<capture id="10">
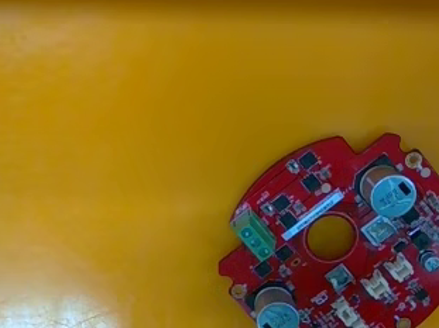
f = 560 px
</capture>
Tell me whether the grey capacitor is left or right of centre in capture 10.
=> right
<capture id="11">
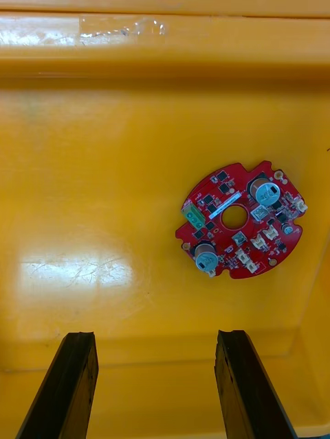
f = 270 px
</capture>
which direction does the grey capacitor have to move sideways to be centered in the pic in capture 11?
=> left
